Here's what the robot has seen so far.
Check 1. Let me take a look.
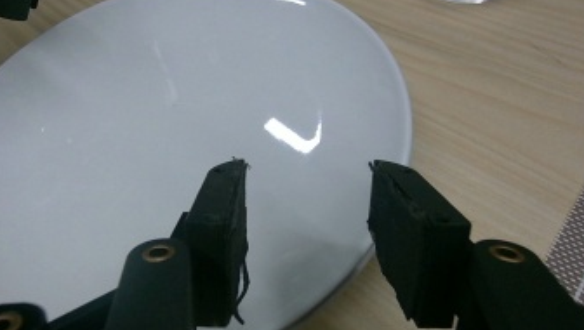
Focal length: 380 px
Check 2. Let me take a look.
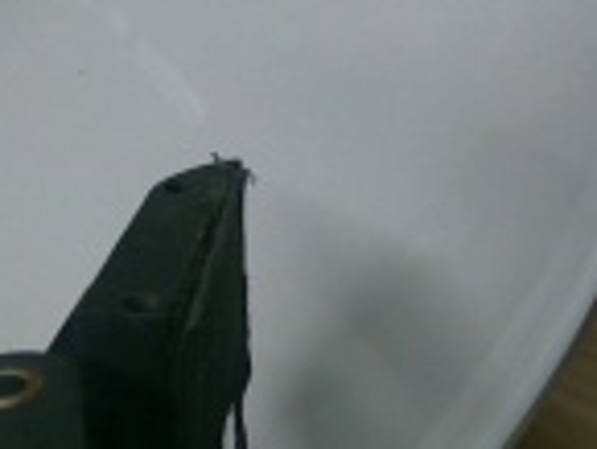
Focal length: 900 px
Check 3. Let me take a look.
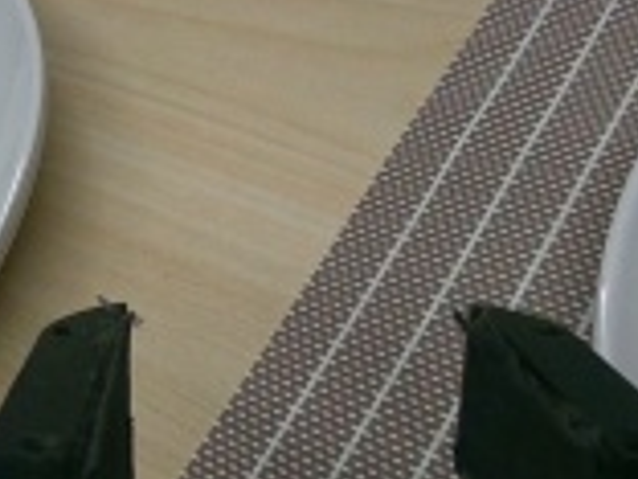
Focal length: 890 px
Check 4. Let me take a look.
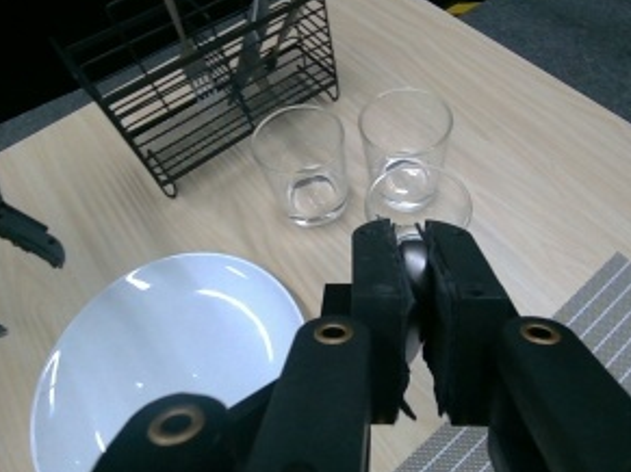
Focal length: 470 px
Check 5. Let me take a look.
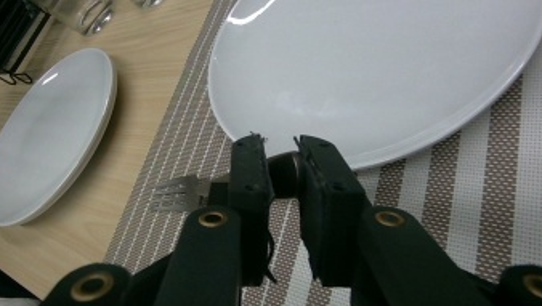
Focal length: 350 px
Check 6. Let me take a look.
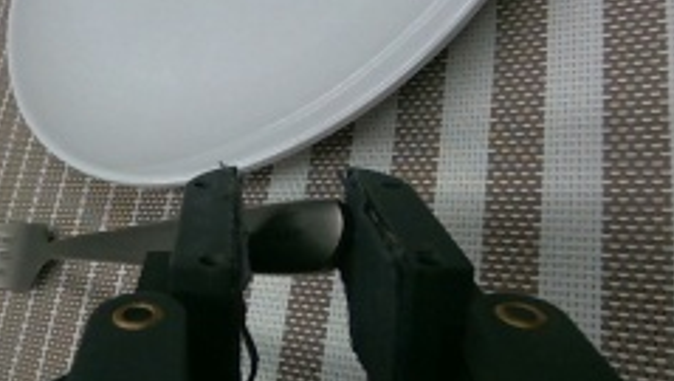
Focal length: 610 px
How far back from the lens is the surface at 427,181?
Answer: approx. 150 millimeters
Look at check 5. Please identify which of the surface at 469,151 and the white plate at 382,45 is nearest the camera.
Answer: the surface at 469,151
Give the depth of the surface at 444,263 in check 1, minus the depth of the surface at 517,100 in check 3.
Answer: -126 millimeters
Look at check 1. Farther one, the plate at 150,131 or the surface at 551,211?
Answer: the plate at 150,131
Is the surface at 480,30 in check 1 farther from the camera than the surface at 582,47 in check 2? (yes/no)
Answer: yes
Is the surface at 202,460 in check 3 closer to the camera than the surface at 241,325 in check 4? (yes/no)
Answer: yes
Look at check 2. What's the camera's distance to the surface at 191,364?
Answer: approx. 75 millimeters
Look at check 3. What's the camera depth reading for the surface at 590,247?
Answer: approx. 175 millimeters
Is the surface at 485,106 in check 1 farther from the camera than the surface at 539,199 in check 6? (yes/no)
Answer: yes
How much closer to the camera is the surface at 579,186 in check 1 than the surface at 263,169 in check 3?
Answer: 42 millimeters
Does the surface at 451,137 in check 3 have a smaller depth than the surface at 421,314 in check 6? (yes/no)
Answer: no
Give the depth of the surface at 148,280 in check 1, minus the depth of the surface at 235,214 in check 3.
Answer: -132 millimeters
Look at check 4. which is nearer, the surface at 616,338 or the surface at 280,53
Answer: the surface at 616,338
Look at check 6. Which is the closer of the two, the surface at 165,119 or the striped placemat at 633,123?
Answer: the striped placemat at 633,123
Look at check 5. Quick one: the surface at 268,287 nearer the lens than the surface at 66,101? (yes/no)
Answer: yes
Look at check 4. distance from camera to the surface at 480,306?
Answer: approx. 77 millimeters
